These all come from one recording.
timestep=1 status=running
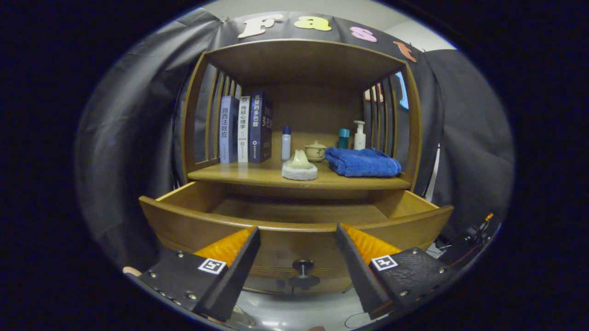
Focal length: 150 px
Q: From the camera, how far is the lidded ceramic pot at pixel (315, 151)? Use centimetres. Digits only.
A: 51.7
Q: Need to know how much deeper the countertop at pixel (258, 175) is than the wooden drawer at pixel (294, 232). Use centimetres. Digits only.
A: 17.7
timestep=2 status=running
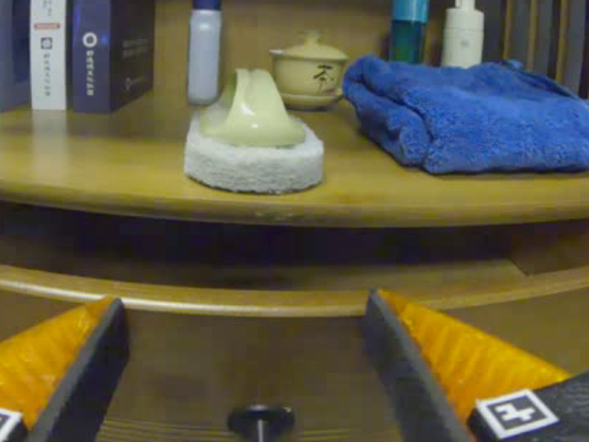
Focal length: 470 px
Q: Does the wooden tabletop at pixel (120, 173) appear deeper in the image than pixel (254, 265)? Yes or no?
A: No
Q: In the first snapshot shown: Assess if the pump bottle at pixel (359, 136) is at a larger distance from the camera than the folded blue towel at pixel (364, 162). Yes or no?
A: Yes
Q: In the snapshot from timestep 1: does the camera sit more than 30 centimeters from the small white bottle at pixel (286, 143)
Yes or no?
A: Yes
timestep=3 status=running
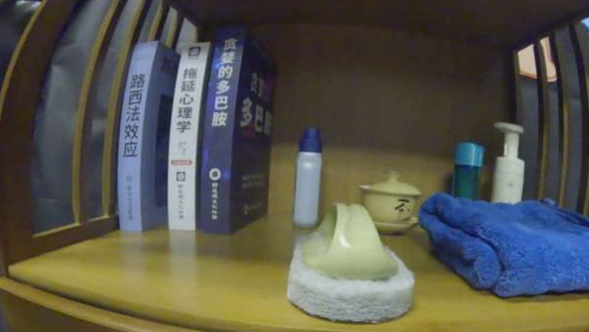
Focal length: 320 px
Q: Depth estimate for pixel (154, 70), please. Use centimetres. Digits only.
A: 34.4
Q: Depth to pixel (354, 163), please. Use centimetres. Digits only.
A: 49.7
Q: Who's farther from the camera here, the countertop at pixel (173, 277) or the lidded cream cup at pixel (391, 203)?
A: lidded cream cup
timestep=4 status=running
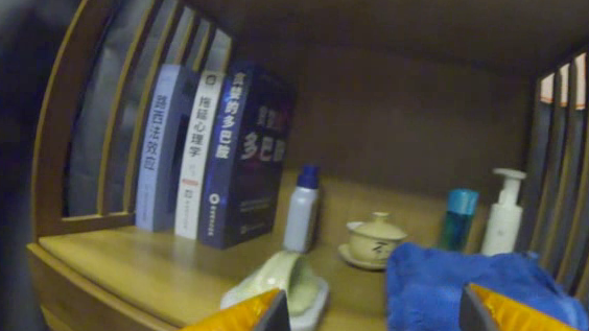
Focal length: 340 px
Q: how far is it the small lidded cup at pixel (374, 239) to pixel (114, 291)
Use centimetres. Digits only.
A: 31.1
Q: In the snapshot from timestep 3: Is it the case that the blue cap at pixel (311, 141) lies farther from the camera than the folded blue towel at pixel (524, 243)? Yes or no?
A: Yes
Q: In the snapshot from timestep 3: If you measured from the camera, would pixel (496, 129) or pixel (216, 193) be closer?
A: pixel (216, 193)
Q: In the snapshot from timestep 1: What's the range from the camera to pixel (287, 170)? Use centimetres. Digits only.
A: 30.6
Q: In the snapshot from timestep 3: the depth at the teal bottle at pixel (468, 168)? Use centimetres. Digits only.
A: 39.3
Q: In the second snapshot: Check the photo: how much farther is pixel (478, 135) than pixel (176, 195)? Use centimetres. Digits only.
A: 4.1
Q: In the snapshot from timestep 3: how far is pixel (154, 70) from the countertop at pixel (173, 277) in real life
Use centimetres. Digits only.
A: 27.3
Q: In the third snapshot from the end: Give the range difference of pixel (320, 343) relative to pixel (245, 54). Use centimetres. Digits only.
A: -35.6
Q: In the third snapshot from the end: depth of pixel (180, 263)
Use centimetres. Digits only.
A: 38.1
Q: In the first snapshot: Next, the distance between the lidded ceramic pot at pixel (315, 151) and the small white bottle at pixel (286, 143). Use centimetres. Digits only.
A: 10.9
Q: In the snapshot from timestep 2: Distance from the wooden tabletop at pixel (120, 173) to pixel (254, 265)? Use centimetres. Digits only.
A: 17.6
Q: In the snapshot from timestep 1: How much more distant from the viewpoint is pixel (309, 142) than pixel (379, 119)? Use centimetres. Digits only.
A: 18.3
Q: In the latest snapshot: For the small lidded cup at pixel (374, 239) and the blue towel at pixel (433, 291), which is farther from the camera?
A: small lidded cup
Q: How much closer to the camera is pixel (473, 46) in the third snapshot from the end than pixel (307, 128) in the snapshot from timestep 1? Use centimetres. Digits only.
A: 15.5
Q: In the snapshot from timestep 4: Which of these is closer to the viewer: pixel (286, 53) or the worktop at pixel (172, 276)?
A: worktop at pixel (172, 276)
